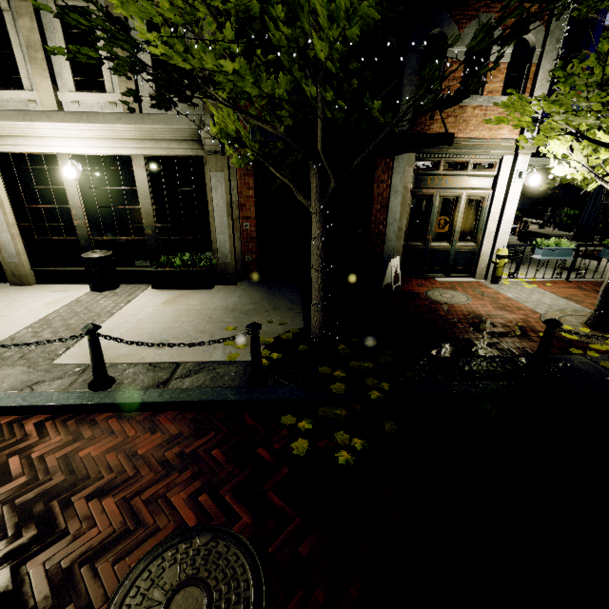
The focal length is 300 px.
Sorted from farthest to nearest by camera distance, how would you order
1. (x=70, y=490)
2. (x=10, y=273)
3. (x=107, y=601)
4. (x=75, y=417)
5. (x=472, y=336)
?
1. (x=10, y=273)
2. (x=472, y=336)
3. (x=75, y=417)
4. (x=70, y=490)
5. (x=107, y=601)

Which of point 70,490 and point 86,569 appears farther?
point 70,490

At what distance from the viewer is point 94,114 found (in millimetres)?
6164

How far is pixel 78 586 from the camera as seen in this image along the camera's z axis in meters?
2.13

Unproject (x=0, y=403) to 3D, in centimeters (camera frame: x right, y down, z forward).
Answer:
(-360, 118, 360)

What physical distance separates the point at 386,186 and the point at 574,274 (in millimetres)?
6672

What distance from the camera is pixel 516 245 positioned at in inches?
321

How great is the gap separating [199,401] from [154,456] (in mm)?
741

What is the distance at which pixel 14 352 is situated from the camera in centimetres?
468

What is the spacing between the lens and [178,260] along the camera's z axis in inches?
276

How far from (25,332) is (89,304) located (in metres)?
1.35

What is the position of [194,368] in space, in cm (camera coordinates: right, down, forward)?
(-157, 92, 435)

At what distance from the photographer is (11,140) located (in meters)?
6.31

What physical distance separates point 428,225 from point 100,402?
26.1ft

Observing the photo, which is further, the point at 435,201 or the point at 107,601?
the point at 435,201

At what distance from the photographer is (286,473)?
298cm

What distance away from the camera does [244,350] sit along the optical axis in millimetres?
4828

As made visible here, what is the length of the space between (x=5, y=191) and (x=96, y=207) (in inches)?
75.3

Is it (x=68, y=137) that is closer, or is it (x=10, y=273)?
(x=68, y=137)

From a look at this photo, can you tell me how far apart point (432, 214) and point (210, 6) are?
6655 mm

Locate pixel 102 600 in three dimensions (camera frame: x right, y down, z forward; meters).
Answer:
(-1.37, 2.01, 2.06)

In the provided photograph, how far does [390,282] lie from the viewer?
27.3ft

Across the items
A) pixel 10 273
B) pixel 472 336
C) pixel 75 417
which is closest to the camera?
pixel 75 417
